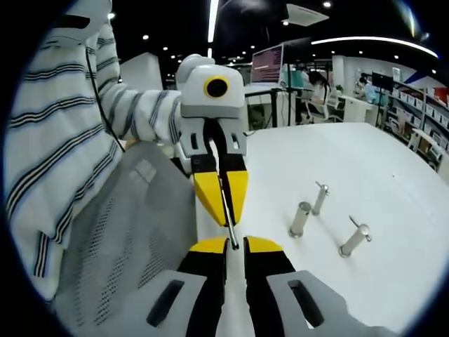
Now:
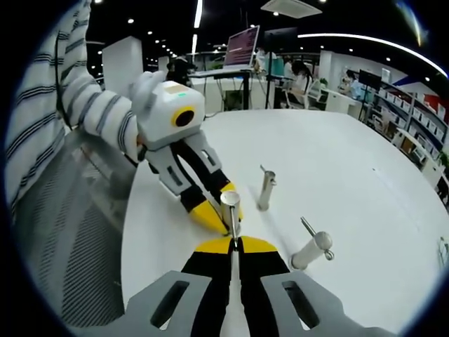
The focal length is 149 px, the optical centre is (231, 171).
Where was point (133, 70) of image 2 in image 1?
[152, 85]
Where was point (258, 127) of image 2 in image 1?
[295, 144]
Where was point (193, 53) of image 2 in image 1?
hidden
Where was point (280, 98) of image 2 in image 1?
[301, 109]
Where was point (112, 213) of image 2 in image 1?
[181, 228]
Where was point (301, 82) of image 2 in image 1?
[319, 92]
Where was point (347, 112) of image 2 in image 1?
[365, 118]
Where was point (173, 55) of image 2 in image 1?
hidden
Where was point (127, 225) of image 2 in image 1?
[200, 237]
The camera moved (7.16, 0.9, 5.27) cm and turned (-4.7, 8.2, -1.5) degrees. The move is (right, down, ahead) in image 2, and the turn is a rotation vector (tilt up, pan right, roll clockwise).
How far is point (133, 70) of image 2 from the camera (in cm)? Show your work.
Same point in image 1: (152, 85)
Lens distortion: too large to triangulate
Estimated depth ≈ 280.8 cm
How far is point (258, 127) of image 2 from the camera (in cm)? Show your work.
Same point in image 1: (295, 144)
Lens distortion: too large to triangulate
Estimated depth ≈ 44.1 cm
